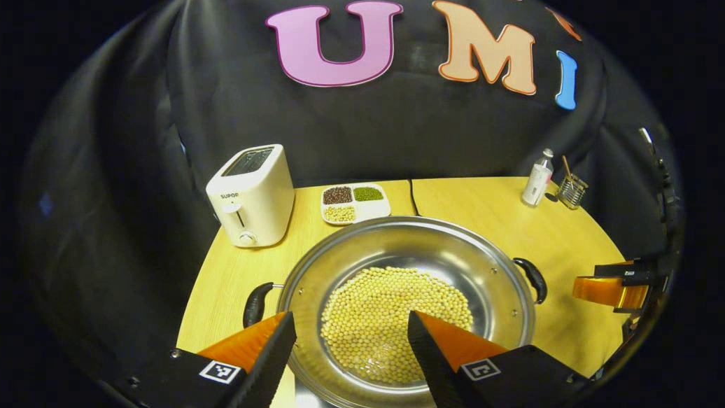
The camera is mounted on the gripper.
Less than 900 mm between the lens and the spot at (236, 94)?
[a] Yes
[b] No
a
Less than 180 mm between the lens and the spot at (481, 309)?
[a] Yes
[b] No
b
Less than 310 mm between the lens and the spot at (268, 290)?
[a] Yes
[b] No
a
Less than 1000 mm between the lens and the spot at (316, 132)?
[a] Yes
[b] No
a
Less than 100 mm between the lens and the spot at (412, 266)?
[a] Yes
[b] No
b
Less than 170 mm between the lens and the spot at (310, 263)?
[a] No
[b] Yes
a
